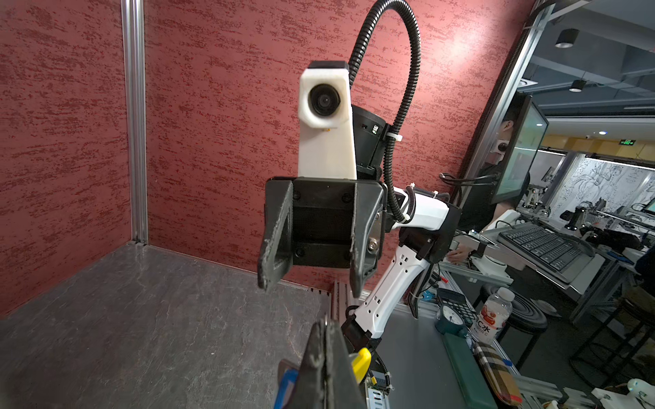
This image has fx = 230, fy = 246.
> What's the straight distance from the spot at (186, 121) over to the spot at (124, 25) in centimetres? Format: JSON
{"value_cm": 25.2}
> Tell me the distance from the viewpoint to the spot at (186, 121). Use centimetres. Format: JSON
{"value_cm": 71.2}
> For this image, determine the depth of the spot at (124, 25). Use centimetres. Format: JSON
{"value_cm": 60.8}
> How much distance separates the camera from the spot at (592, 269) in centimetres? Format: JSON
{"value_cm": 57.2}
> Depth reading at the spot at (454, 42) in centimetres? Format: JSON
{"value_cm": 61.0}
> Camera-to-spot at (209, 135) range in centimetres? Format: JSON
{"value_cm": 72.1}
